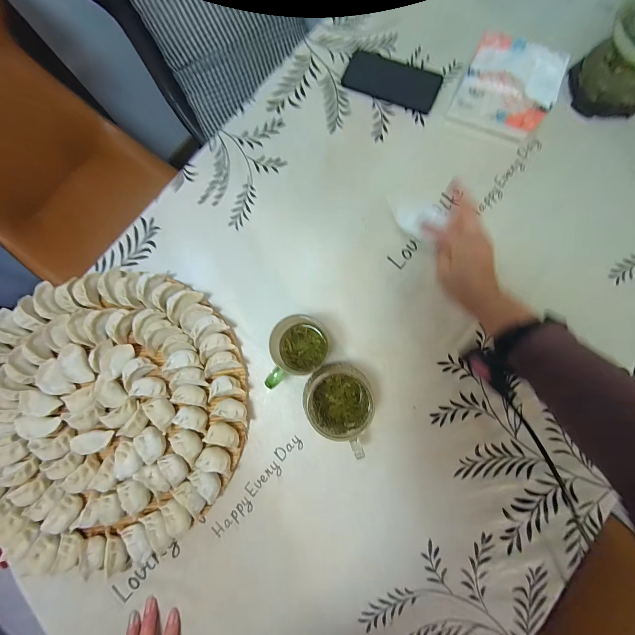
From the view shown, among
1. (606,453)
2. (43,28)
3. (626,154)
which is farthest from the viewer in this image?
(43,28)

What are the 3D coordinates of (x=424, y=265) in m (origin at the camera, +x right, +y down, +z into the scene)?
(0.162, -0.078, 0.434)

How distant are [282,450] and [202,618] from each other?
0.798 ft

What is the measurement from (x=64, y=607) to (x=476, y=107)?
87.26 inches

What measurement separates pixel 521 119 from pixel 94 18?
1.19 metres

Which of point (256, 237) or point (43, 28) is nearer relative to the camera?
point (256, 237)

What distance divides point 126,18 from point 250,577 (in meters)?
1.11

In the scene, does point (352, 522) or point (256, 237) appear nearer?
point (352, 522)

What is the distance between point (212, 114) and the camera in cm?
76.9

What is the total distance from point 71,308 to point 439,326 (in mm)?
547

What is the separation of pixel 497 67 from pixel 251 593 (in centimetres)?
80.8

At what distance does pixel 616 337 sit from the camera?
0.44 meters

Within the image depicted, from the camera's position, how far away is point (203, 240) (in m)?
0.46

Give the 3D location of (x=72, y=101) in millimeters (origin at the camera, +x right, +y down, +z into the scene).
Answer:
(-665, -588, 777)

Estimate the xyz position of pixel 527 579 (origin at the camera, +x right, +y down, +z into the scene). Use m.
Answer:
(0.277, 0.346, 0.377)

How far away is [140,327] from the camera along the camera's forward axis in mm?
410

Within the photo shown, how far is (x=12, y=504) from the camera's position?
387 millimetres

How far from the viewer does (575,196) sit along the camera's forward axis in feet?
1.64

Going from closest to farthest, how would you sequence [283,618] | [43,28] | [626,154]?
[283,618]
[626,154]
[43,28]

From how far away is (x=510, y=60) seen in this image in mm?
408

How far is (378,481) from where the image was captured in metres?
0.40

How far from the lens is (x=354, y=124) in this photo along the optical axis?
1.594 feet

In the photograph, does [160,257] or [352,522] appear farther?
[160,257]
